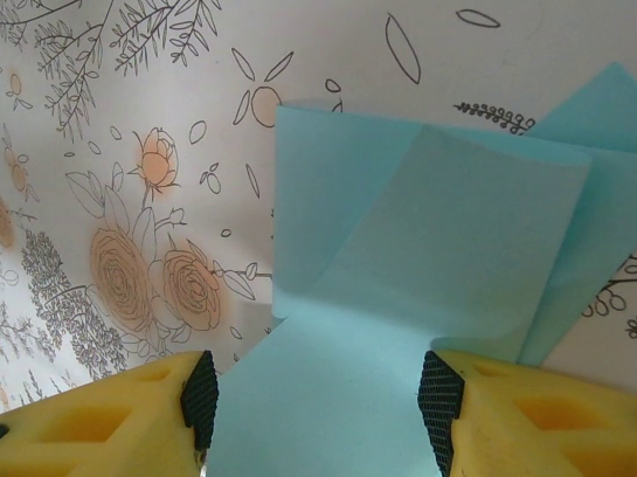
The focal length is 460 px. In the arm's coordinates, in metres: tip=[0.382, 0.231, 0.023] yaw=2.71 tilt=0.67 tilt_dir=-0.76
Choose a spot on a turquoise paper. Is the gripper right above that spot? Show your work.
Turquoise paper: pixel (408, 243)
Where the gripper would land: (351, 347)
Offset right in the picture ≈ 0.013 m
Offset up in the picture ≈ 0.027 m
Picture right, in the arm's axes = (cos(yaw), sin(yaw)) = (cos(2.71), sin(2.71)) = (-0.908, 0.418)
Picture up, in the arm's axes = (-sin(yaw), cos(yaw)) = (-0.418, -0.908)
Move = offset right × picture right + offset up × picture up = 0.013 × (-0.908, 0.418) + 0.027 × (-0.418, -0.908) = (-0.023, -0.019) m
Target = tip + move = (0.382, 0.231) + (-0.023, -0.019) = (0.359, 0.212) m
Distance to move = √((-0.023)² + (-0.019)²) = 0.030 m
Lined up (within 0.02 m)? 0.030 ≥ 0.02, so no
